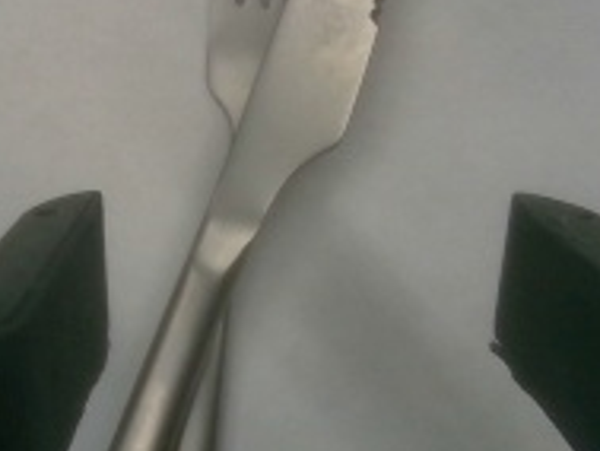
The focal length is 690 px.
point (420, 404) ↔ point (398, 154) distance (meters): 0.05
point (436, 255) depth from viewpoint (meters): 0.15
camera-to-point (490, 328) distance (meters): 0.15
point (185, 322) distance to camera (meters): 0.14
